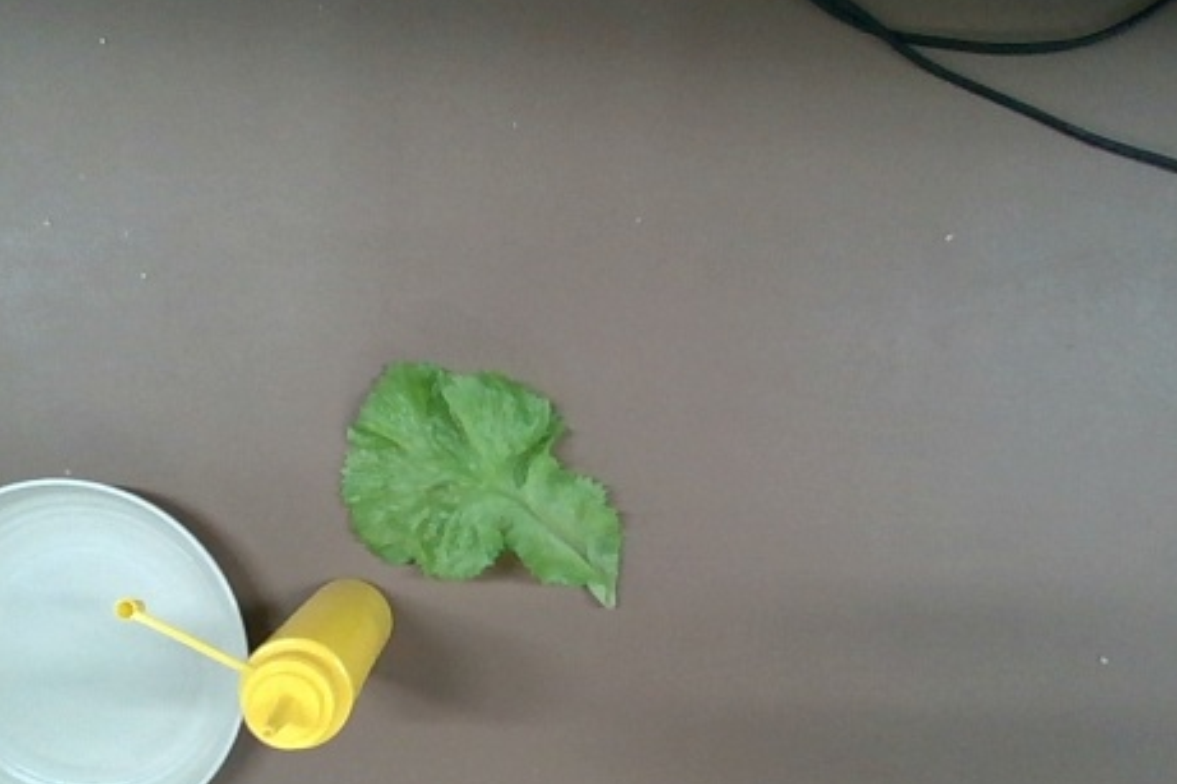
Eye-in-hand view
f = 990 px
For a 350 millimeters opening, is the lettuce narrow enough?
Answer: Yep
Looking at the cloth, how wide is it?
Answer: No cloth visible
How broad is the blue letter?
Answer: Blue letter not found
